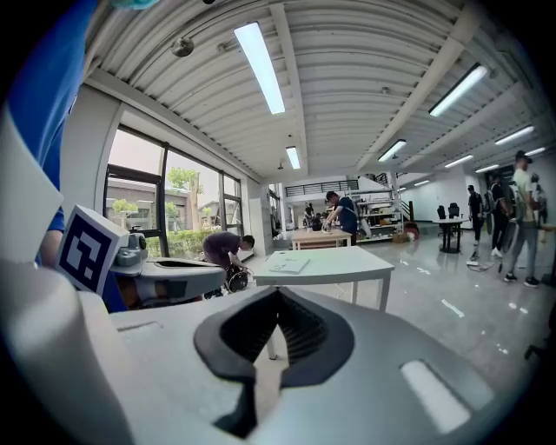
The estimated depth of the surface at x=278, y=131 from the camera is 237 centimetres.
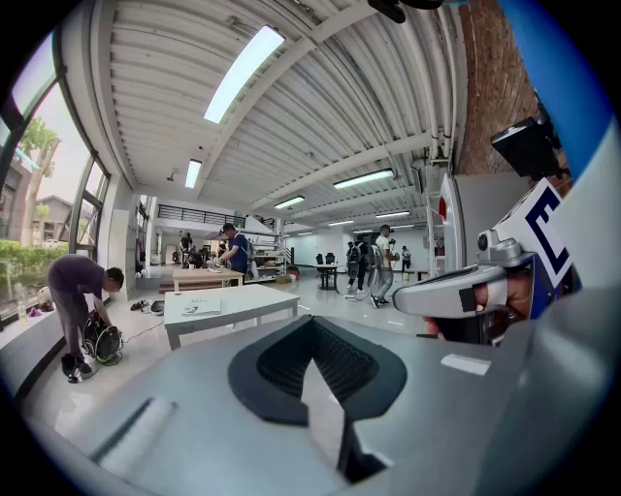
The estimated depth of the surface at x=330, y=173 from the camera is 279 centimetres.
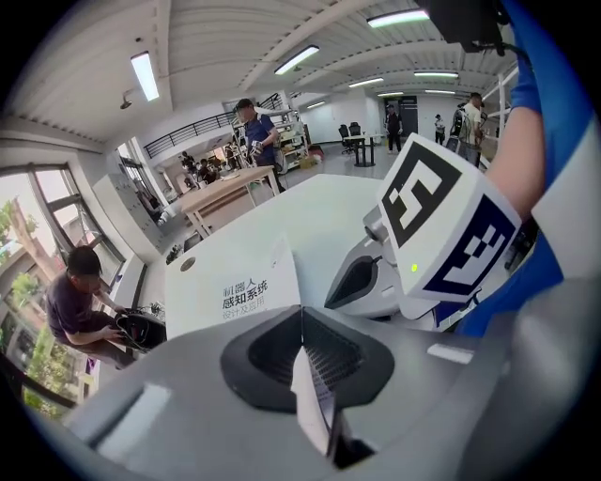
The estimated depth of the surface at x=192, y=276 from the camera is 31 centimetres.
